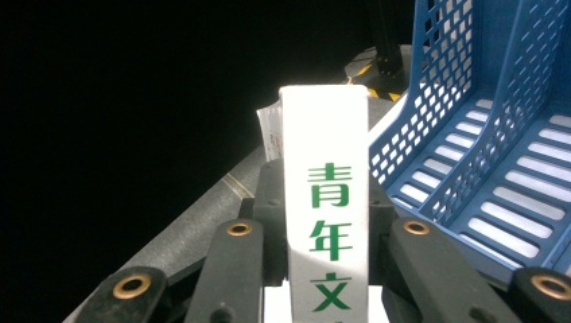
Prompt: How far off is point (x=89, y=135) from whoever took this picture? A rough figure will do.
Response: Approx. 94 cm.

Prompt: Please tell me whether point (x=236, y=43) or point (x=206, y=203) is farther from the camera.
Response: Point (x=206, y=203).

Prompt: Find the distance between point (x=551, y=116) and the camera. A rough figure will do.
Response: Approx. 34 cm.

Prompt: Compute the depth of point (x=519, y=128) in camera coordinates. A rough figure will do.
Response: Approx. 32 cm.

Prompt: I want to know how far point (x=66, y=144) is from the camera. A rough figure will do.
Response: Approx. 92 cm.

